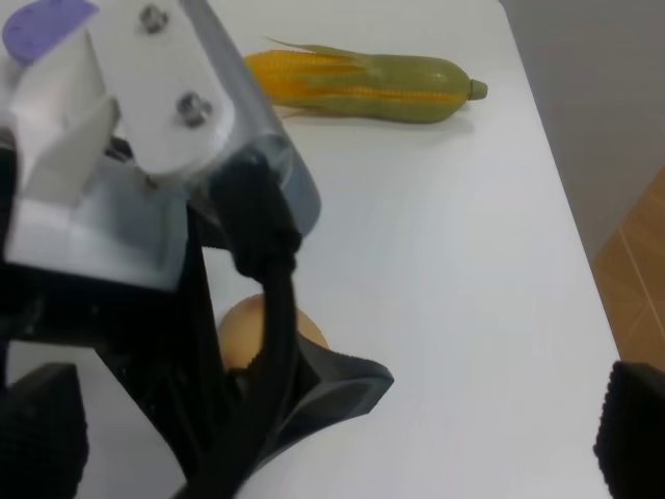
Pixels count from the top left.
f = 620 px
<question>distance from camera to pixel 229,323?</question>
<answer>I'd estimate 0.26 metres.</answer>
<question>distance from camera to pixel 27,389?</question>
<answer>I'd estimate 0.10 metres.</answer>
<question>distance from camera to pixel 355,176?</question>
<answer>I'd estimate 0.36 metres.</answer>
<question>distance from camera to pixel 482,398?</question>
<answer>I'd estimate 0.28 metres.</answer>
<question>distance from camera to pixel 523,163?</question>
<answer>I'd estimate 0.38 metres.</answer>
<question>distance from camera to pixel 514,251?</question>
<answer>I'd estimate 0.33 metres.</answer>
